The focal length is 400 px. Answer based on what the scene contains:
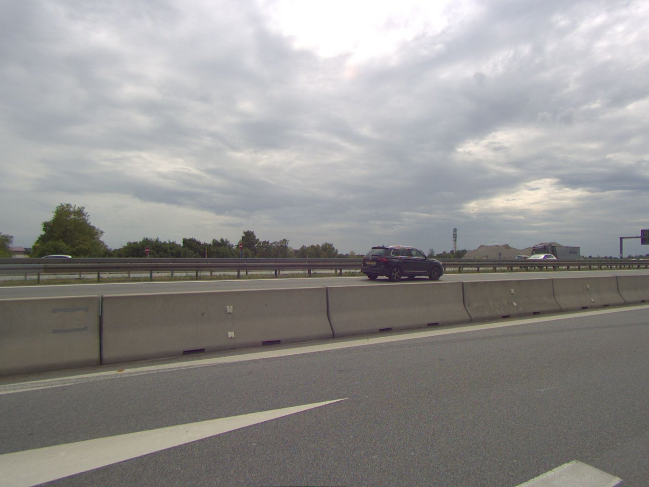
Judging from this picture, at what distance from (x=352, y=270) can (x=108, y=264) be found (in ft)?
33.0

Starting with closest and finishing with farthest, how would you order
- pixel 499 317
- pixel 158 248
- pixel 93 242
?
pixel 499 317, pixel 158 248, pixel 93 242

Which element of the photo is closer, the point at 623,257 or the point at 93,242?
the point at 623,257

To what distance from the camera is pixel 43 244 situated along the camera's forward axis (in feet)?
170

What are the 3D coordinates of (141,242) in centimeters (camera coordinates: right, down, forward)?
(-2394, -19, 5117)

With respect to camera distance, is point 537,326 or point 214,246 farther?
point 214,246

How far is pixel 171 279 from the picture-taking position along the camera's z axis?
16043mm

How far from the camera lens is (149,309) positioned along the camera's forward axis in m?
5.31

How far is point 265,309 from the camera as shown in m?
6.32

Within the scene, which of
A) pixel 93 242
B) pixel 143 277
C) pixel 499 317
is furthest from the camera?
pixel 93 242

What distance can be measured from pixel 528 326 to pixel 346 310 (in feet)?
11.9

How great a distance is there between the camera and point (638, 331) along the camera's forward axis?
308 inches

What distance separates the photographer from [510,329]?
7531 millimetres

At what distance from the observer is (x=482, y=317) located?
8819 millimetres

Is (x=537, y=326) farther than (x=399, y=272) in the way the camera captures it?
No

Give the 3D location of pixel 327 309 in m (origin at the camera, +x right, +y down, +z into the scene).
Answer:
(0.04, 1.09, 6.91)

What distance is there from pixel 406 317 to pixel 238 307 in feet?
11.2

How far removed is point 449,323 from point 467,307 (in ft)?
3.52

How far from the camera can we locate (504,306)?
372 inches

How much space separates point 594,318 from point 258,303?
24.8 ft

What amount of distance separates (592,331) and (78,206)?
232 ft

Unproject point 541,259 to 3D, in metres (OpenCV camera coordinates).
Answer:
(17.49, 1.25, 33.15)

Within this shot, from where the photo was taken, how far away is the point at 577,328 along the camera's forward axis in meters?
7.85
